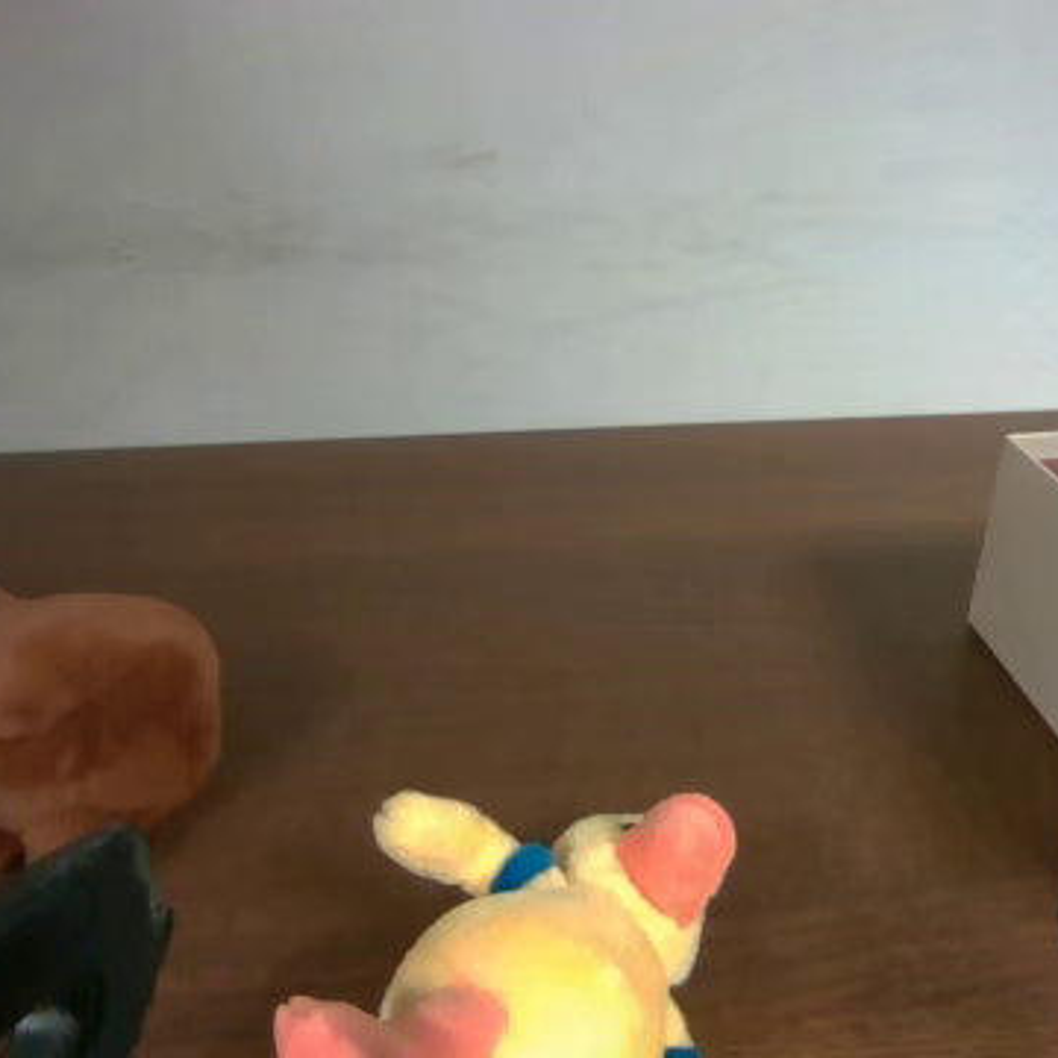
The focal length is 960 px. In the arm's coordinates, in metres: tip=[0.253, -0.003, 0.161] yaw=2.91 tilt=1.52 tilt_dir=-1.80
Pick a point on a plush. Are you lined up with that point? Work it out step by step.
Plush: at (63, 686)
Going straight down, the gripper lands: below the image
Offset right in the image: about -0.172 m
Offset up in the image: about 0.163 m
Image right, in the arm's axes = (cos(yaw), sin(yaw)) = (cos(2.91), sin(2.91)) = (-0.973, 0.230)
Image up, in the arm's axes = (-sin(yaw), cos(yaw)) = (-0.230, -0.973)
Move = offset right * image right + offset up * image up = -0.172 * (-0.973, 0.230) + 0.163 * (-0.230, -0.973) = (0.130, -0.198) m
Target = tip + move = (0.253, -0.003) + (0.130, -0.198) = (0.383, -0.201) m
Length of the move = sqrt(0.130^2 + (-0.198)^2) = 0.237 m
Lined up (within 0.02 m)? 0.237 >= 0.02, so no
